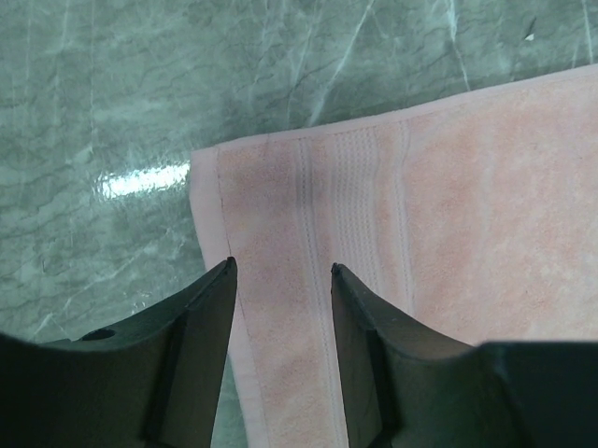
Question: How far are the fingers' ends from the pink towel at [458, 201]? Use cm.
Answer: Around 16.6cm to the pink towel at [458, 201].

